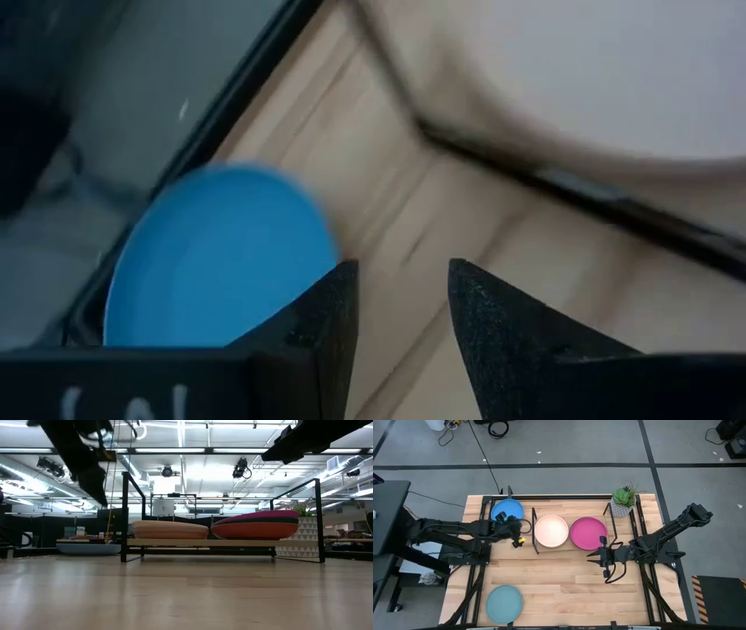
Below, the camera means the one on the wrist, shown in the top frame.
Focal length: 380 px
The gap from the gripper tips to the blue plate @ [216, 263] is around 9.1 inches.
